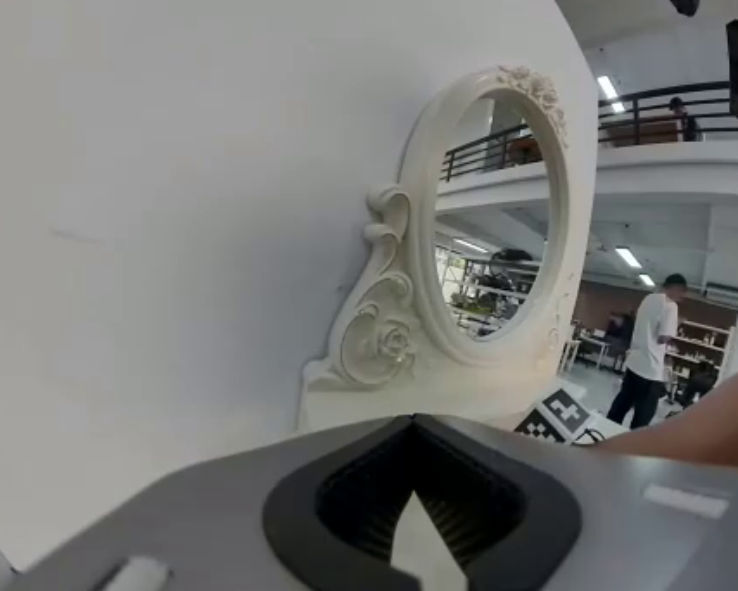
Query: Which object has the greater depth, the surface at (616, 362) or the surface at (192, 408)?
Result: the surface at (616, 362)
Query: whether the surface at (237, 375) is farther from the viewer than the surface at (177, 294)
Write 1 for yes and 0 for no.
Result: 1
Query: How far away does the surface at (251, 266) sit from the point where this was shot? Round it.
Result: 36 cm
